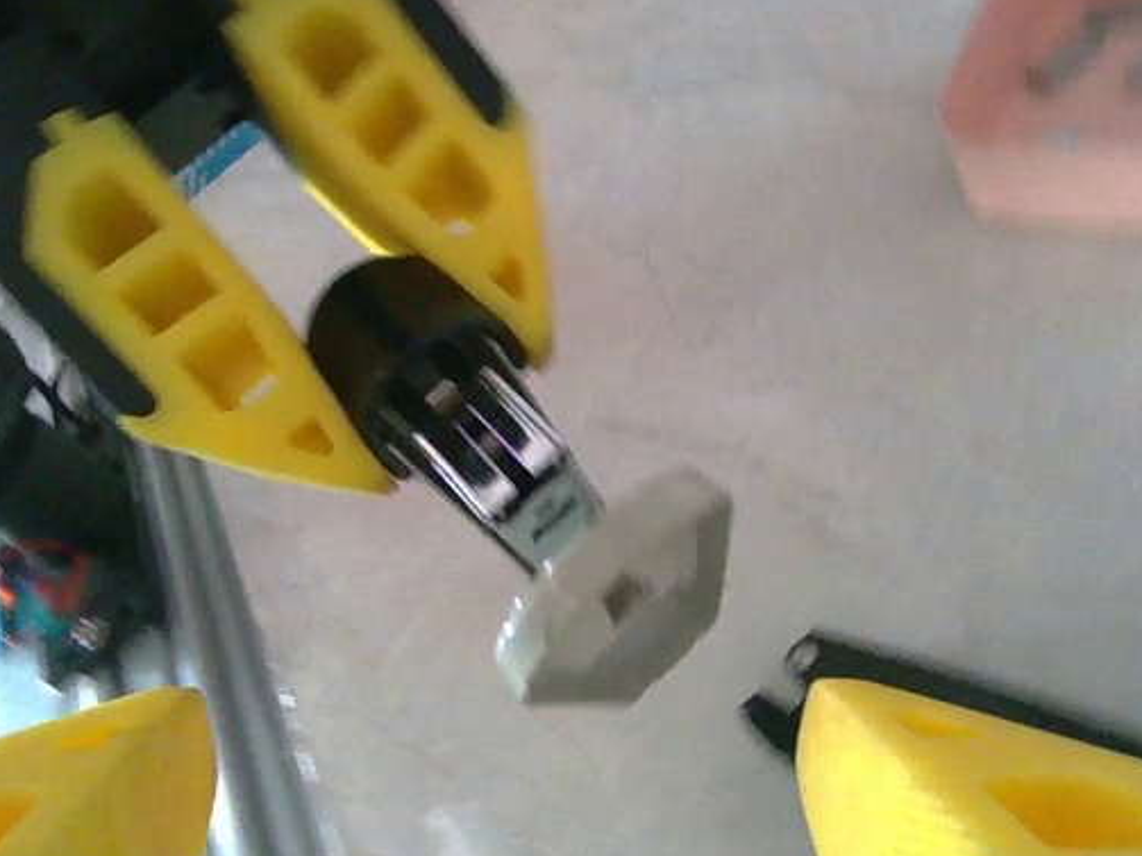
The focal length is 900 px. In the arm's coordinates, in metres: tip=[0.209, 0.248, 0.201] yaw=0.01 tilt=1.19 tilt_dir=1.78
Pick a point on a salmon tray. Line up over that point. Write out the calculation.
Salmon tray: at (1065, 166)
Where the gripper would land: below the image
Gap right in the image ≈ 0.125 m
Gap up in the image ≈ 0.200 m
Image right, in the arm's axes = (cos(yaw), sin(yaw)) = (cos(0.01), sin(0.01)) = (1.000, 0.010)
Image up, in the arm's axes = (-sin(yaw), cos(yaw)) = (-0.010, 1.000)
Move = gap right × image right + gap up × image up = 0.125 × (1.000, 0.010) + 0.200 × (-0.010, 1.000) = (0.123, 0.201) m
Target = tip + move = (0.209, 0.248) + (0.123, 0.201) = (0.332, 0.449) m
Length of the move = √(0.123² + 0.201²) = 0.236 m
Lined up before moving (within 0.02 m)? 0.236 ≥ 0.02, so no
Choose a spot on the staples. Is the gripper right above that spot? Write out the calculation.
Staples: at (1065, 66)
Where the gripper would land: below the image
Gap right in the image ≈ 0.154 m
Gap up in the image ≈ 0.278 m
Image right, in the arm's axes = (cos(yaw), sin(yaw)) = (cos(0.01), sin(0.01)) = (1.000, 0.010)
Image up, in the arm's axes = (-sin(yaw), cos(yaw)) = (-0.010, 1.000)
Move = gap right × image right + gap up × image up = 0.154 × (1.000, 0.010) + 0.278 × (-0.010, 1.000) = (0.151, 0.280) m
Target = tip + move = (0.209, 0.248) + (0.151, 0.280) = (0.360, 0.528) m
Length of the move = √(0.151² + 0.280²) = 0.318 m
Lined up (within 0.02 m)? 0.318 ≥ 0.02, so no
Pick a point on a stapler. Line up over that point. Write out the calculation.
Stapler: at (997, 698)
Where the gripper would land: below the image
Gap right in the image ≈ 0.053 m
Gap up in the image ≈ 0.049 m
Image right, in the arm's axes = (cos(yaw), sin(yaw)) = (cos(0.01), sin(0.01)) = (1.000, 0.010)
Image up, in the arm's axes = (-sin(yaw), cos(yaw)) = (-0.010, 1.000)
Move = gap right × image right + gap up × image up = 0.053 × (1.000, 0.010) + 0.049 × (-0.010, 1.000) = (0.053, 0.050) m
Target = tip + move = (0.209, 0.248) + (0.053, 0.050) = (0.262, 0.298) m
Length of the move = √(0.053² + 0.050²) = 0.073 m
Lined up before moving (within 0.02 m)? 0.073 ≥ 0.02, so no
